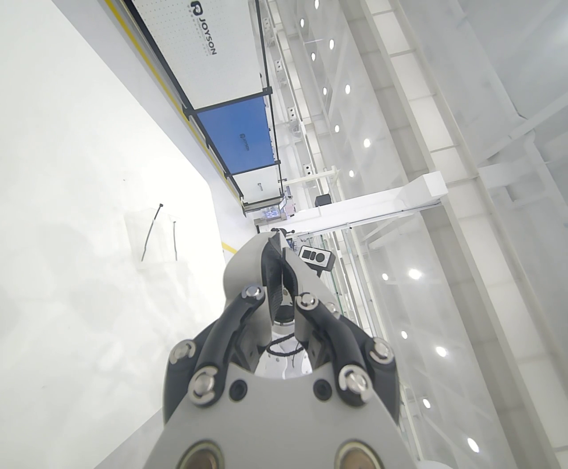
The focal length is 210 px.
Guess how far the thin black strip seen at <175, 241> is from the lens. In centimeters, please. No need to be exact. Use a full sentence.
Relative to the camera, the thin black strip seen at <175, 241> sits at a depth of 45 centimeters.

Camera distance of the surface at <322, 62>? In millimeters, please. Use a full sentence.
In this image, the depth of the surface at <322, 62> is roughly 5003 millimeters.

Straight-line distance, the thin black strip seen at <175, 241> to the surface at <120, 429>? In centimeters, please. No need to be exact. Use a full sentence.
The 3D distance between the thin black strip seen at <175, 241> and the surface at <120, 429> comes to 32 centimeters.

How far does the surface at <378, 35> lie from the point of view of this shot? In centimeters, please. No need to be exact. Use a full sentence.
The camera sees the surface at <378, 35> at a depth of 338 centimeters.

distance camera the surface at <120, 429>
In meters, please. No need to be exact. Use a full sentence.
The surface at <120, 429> has a depth from the camera of 0.22 meters.

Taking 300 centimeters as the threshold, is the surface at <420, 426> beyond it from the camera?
Yes.

